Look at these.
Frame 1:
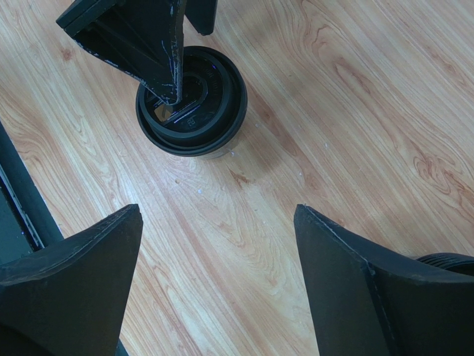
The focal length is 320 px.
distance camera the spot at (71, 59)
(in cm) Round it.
38 centimetres

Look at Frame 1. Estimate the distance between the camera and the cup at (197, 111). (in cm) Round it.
24 centimetres

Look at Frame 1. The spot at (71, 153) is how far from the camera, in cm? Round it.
36 centimetres

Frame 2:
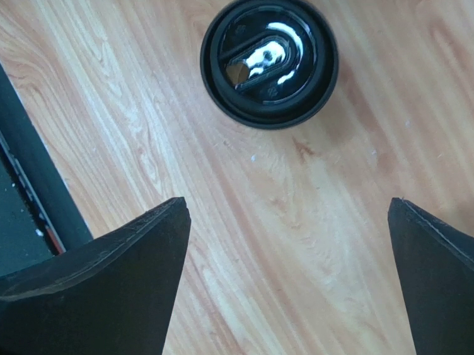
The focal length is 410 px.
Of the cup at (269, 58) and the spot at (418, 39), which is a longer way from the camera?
the spot at (418, 39)

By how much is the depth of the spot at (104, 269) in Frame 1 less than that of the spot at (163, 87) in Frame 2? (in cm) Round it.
27 centimetres

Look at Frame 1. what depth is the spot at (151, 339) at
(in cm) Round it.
33 centimetres

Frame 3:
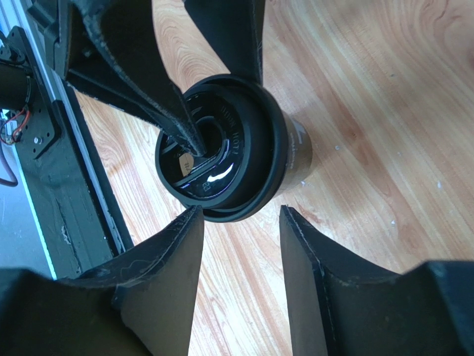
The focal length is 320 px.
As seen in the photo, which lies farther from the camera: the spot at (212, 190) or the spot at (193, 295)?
the spot at (212, 190)

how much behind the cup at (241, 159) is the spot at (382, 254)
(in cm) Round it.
7 centimetres

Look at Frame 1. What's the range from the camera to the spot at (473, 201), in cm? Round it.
32 centimetres

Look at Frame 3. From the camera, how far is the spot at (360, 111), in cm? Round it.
24 centimetres

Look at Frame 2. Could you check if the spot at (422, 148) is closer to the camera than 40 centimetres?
yes

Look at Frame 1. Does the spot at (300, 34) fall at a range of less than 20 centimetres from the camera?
no

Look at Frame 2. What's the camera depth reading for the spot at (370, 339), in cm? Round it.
36 centimetres

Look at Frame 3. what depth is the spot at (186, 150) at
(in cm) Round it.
19 centimetres

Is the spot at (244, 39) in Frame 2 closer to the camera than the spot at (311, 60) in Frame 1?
yes

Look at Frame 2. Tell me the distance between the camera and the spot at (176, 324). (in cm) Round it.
38 centimetres

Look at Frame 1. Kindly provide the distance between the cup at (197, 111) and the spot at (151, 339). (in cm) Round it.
25 centimetres

